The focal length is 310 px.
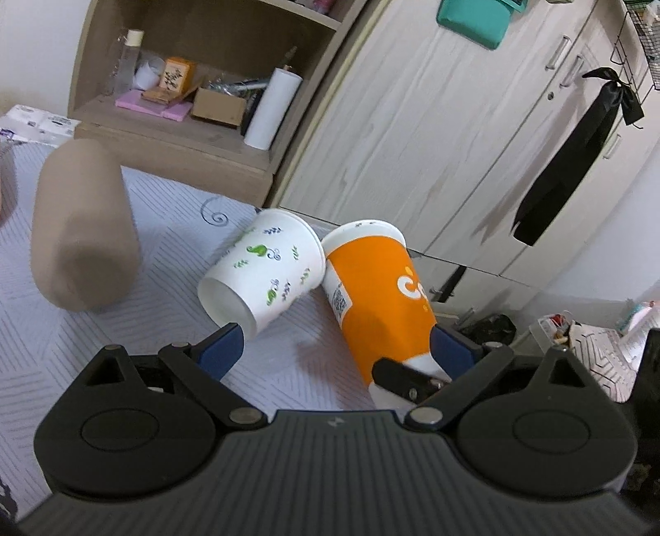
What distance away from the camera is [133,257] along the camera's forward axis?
0.500 ft

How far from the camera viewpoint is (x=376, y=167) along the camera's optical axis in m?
0.557

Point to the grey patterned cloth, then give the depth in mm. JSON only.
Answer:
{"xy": [135, 342], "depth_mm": 159}

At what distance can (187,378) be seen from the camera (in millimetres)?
72

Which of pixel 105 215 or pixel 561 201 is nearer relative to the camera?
pixel 105 215

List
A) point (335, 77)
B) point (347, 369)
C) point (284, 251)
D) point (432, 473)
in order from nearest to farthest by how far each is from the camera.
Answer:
point (432, 473) → point (284, 251) → point (347, 369) → point (335, 77)

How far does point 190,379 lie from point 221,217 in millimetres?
231

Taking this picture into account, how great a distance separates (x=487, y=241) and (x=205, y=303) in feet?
2.476

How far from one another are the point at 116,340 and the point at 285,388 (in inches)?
4.62

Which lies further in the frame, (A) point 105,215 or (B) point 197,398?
(A) point 105,215

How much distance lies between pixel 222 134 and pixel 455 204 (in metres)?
0.531

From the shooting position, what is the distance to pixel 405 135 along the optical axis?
0.518m

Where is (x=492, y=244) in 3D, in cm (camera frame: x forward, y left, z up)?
(76.9, -43.6, 2.7)

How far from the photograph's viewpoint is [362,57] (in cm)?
41.2

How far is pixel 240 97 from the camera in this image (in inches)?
24.10

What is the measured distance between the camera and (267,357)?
0.204 metres

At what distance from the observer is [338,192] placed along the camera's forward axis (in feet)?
1.914

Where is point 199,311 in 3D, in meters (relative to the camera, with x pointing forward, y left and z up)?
(0.202, 0.096, -0.041)

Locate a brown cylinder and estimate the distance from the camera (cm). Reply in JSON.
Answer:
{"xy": [83, 231], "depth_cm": 11.9}
